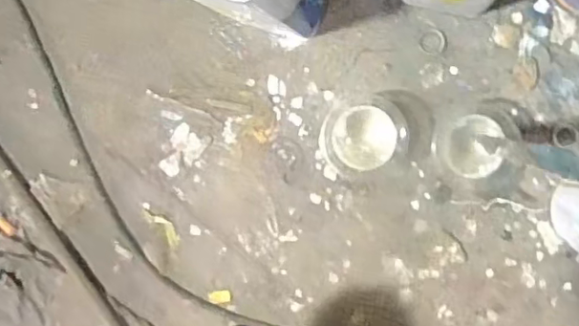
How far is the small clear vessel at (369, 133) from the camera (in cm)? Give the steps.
Opposite edges: (319, 138), (408, 138)
Actual span ~ 10.3 cm
Span in the image = 408 - 319 = 89 px
Focal length ~ 570 px
Depth = focal length * actual span / span in the image = 570 * 10.3 / 89 = 66.0 cm
